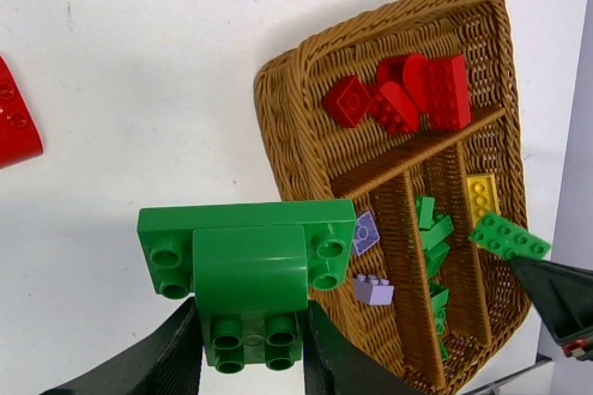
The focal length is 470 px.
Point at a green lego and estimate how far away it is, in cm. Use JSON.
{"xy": [496, 234], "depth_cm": 42.7}
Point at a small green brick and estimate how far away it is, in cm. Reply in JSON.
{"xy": [424, 204], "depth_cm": 46.9}
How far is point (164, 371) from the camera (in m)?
0.091
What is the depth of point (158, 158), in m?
0.341
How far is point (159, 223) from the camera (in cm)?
13.2
